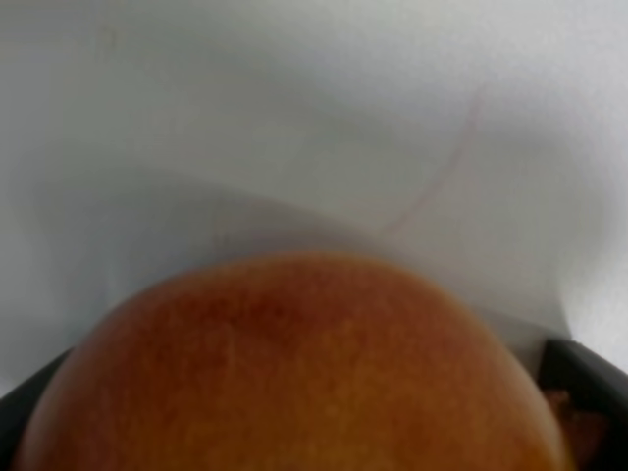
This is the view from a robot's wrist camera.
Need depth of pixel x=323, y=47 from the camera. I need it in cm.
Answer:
10.0 centimeters
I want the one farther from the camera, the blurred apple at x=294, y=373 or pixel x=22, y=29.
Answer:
pixel x=22, y=29
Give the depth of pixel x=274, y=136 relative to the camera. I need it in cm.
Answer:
10.5 centimeters
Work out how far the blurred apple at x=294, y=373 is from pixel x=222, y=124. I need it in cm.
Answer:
4.8 centimeters
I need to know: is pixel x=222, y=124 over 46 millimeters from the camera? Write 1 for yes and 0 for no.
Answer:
1
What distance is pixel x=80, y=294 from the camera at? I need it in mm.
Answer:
114 millimeters
